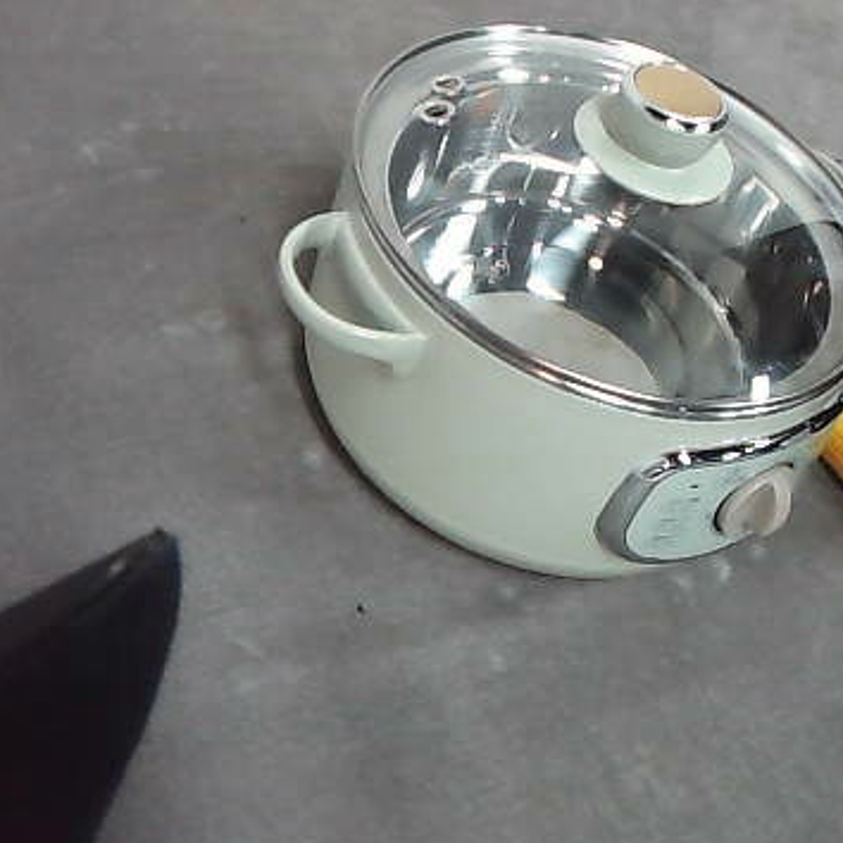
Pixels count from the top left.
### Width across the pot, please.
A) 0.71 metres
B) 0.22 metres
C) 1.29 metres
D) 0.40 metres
B

